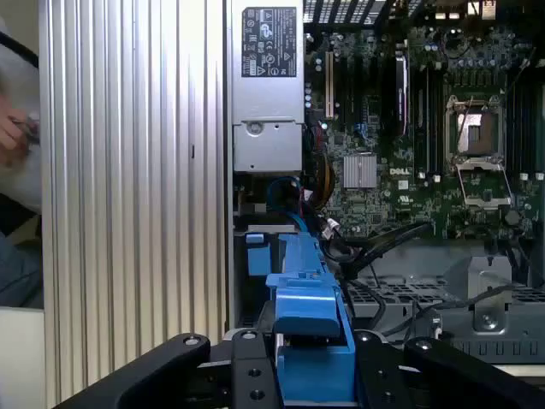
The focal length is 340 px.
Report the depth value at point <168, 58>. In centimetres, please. 47.3
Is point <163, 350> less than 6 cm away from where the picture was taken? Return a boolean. false
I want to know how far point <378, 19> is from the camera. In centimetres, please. 42.7
